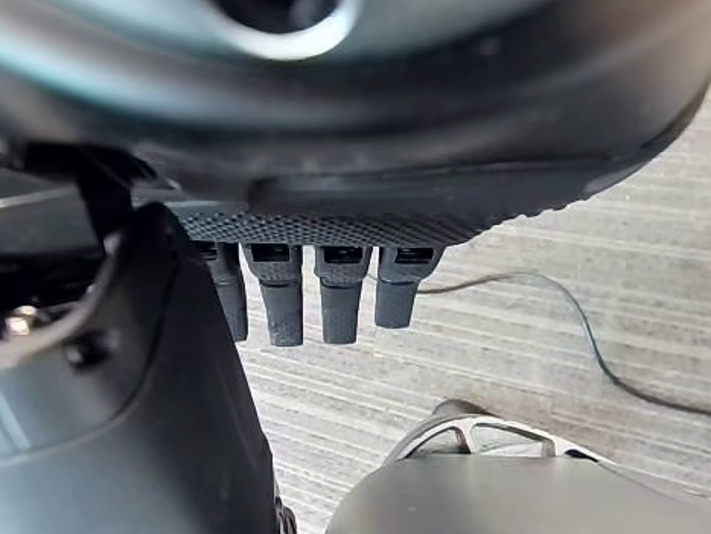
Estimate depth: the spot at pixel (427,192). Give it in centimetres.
6.9cm
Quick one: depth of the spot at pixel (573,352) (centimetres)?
57.9cm
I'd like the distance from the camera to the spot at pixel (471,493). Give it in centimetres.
16.6cm
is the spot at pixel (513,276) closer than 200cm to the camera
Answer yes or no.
yes
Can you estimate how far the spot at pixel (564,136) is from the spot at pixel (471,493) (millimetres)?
144mm
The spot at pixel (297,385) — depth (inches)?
25.1in
